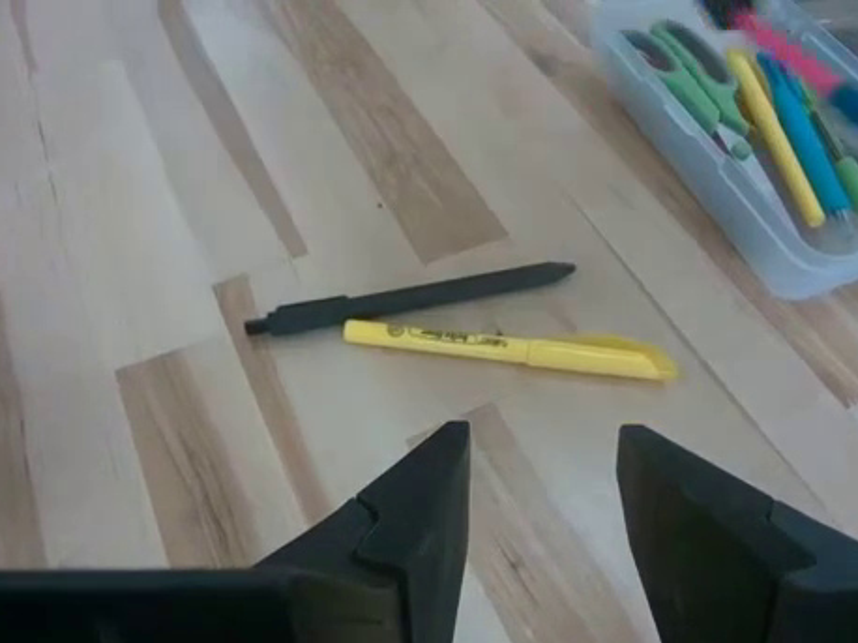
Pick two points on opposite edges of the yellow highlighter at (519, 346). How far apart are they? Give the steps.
True span ≈ 13.8 cm
Edges: (345, 329), (673, 362)
Span in pixels = √((673 - 345)² + (362 - 329)²) = 330 px
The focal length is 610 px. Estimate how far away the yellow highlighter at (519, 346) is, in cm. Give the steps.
Depth = focal length × true span / span in pixels = 610 × 13.8 / 330 = 25.5 cm
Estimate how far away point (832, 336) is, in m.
0.287
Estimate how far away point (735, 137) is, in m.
0.331
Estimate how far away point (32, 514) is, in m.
0.199
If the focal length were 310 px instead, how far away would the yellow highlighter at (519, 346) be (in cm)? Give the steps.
Depth = focal length × true span / span in pixels = 310 × 13.8 / 330 = 13.0 cm
